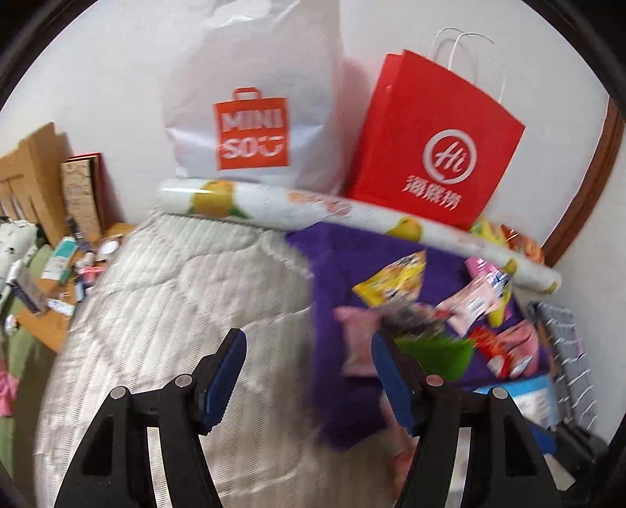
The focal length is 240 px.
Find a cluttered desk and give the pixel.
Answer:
(59,274)

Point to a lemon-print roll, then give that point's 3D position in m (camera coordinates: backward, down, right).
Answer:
(313, 207), at (-0.278, -0.075, 0.005)

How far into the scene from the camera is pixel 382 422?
6.10 inches

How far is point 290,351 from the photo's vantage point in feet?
0.67

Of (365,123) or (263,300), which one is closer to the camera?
(263,300)

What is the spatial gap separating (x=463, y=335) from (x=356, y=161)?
296 millimetres

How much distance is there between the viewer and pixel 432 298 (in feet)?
0.92

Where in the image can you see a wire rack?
(567, 352)

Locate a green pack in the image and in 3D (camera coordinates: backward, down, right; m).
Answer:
(434, 352), at (-0.178, 0.069, 0.108)

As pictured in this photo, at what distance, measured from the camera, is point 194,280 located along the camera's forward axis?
0.23m

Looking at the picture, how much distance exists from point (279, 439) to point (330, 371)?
0.07 m

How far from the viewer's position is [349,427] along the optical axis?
0.14 m

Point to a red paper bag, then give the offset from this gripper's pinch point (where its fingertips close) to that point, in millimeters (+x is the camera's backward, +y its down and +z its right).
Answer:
(434, 141), offset (-125, -209, 168)

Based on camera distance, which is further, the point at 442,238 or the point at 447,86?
the point at 442,238

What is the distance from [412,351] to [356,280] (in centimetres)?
10.2

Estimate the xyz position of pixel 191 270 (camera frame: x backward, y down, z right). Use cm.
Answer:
(-23.9, -0.1, -12.7)

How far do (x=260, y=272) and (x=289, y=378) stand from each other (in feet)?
0.39

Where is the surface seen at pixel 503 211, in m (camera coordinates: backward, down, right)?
(-0.435, -0.148, 0.478)

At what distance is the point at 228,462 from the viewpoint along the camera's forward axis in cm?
12.5

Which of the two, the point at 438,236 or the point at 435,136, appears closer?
the point at 435,136

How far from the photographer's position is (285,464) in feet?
0.44

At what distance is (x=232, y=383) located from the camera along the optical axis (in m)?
0.09

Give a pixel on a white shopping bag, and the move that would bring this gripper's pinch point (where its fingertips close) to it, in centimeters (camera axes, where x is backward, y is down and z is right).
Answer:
(250,117), offset (-9.9, -21.1, -6.6)
